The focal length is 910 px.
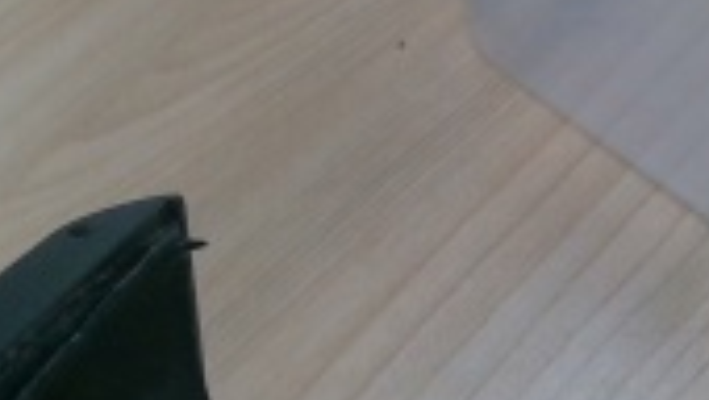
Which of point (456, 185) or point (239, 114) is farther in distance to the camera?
point (239, 114)

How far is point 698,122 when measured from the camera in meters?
0.22

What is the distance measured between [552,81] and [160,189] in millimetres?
107

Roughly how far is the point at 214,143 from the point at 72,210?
41 mm

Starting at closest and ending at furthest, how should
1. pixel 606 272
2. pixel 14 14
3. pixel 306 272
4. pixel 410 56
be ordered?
1. pixel 606 272
2. pixel 306 272
3. pixel 410 56
4. pixel 14 14

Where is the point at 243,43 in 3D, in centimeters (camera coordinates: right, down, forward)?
(-3.0, -4.5, 26.7)

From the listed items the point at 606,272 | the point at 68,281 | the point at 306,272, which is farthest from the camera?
the point at 306,272

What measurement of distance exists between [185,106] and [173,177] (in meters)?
0.02

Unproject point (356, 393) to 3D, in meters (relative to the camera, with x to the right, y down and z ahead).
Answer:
(0.001, 0.044, 0.209)

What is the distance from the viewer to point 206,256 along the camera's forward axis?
0.24 meters

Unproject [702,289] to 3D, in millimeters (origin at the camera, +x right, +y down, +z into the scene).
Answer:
(79, 21, 197)

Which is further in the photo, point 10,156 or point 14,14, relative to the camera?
point 14,14

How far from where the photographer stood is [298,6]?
0.879 feet

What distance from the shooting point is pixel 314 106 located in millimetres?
250

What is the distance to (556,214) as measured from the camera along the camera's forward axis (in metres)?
0.22

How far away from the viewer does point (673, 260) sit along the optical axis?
202 millimetres

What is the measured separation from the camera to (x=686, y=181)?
210 millimetres

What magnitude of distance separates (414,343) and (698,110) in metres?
0.09

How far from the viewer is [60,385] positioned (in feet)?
0.24

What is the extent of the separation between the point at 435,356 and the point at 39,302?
14.2cm

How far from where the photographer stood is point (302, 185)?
0.24 metres

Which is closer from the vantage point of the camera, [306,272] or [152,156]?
[306,272]

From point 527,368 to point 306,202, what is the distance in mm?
72
